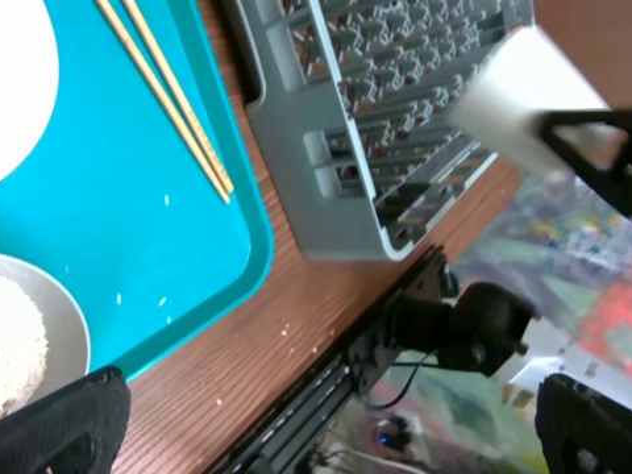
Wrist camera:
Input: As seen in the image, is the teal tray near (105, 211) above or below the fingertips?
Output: above
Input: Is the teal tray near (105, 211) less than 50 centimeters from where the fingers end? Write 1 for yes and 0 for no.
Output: 1
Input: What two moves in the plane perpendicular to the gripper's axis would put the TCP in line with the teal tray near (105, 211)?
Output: 15.6 centimeters left, 3.9 centimeters down
